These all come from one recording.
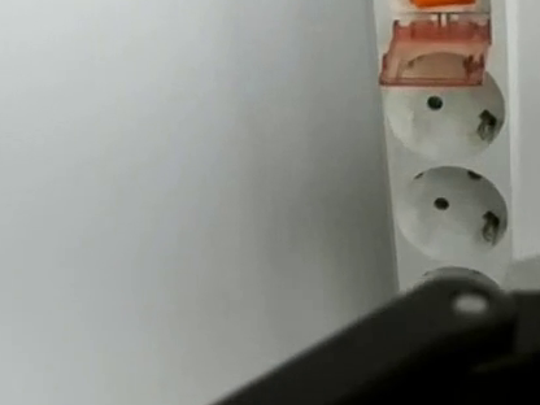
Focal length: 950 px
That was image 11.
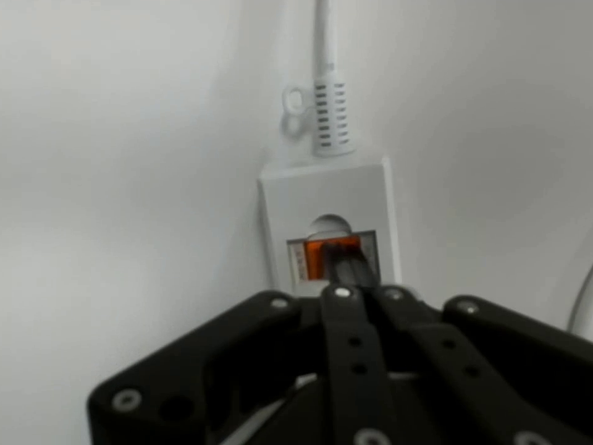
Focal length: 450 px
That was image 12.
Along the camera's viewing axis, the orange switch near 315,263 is 17.1 centimetres out.
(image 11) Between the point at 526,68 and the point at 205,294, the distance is 18.0 centimetres.
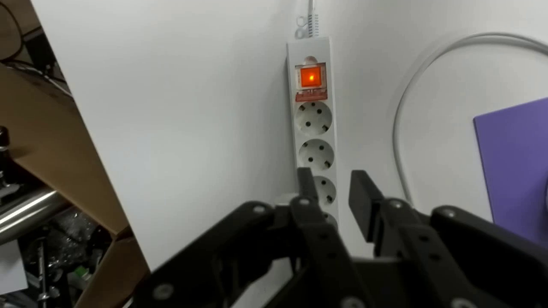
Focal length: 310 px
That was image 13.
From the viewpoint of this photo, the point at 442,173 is 36.8 centimetres away.
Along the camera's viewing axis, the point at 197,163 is 41.0 centimetres out.
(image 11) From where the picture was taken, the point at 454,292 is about 12.0 centimetres away.
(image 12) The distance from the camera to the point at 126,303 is 22.5 centimetres.
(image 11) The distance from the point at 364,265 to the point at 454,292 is 28.6 centimetres.
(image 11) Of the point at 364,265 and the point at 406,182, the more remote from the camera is the point at 364,265.
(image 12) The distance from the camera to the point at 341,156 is 17.3 centimetres.
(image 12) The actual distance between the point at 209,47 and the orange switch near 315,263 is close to 10.1 centimetres.
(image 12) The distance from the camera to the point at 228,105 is 19.5 centimetres.
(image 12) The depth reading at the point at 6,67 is 19.7 centimetres.
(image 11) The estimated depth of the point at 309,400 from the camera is 10.2 centimetres.
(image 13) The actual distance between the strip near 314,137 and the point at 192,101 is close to 16.3 centimetres.
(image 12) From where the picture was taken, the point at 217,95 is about 19.4 centimetres away.
